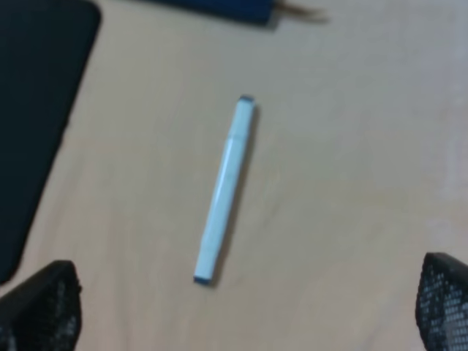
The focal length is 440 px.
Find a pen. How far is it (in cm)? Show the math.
Position in the image: (239, 131)
Endpoints: (201, 284), (248, 96)
Apparent size = √((248 − 201)² + (284 − 96)²) = 194 px
True size ≈ 14.6 cm
Distance from the camera = focal length × true size / apparent size = 440 × 14.6 / 194 = 33.1 cm
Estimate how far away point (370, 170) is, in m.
0.343
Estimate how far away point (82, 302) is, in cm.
32.5
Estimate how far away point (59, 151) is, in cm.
34.1
